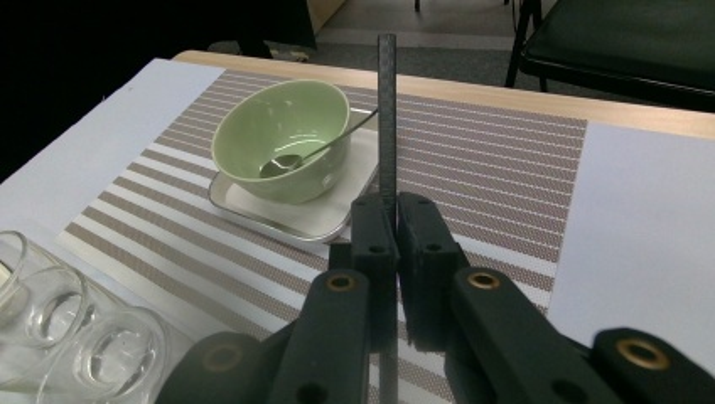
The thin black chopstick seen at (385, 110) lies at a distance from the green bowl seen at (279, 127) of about 24.5 centimetres.
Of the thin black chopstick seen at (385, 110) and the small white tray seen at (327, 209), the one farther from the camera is the small white tray.
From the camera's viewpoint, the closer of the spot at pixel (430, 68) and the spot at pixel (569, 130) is the spot at pixel (569, 130).
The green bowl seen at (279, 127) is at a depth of 35.5 centimetres.
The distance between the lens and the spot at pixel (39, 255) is 26.4 centimetres.
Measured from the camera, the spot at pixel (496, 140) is 33.4 centimetres away.
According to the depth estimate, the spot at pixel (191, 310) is 29.5 centimetres from the camera.
